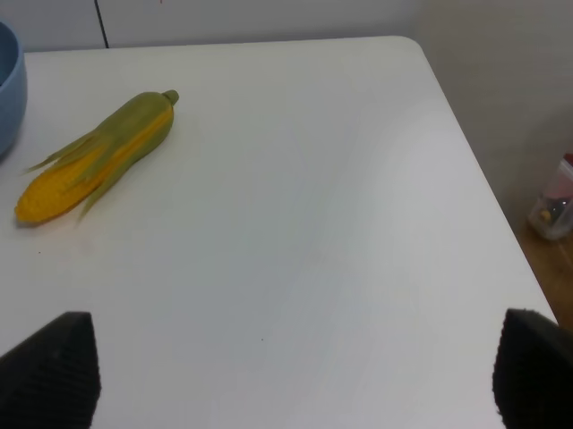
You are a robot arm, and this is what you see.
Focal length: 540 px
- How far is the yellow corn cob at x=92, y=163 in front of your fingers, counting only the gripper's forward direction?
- 366 mm along the approach axis.
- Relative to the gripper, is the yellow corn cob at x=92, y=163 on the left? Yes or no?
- yes
